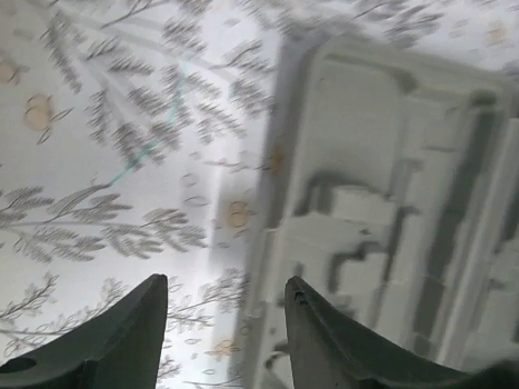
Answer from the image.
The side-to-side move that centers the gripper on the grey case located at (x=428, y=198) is 4.5 inches right.
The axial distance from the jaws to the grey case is 3.5 inches.
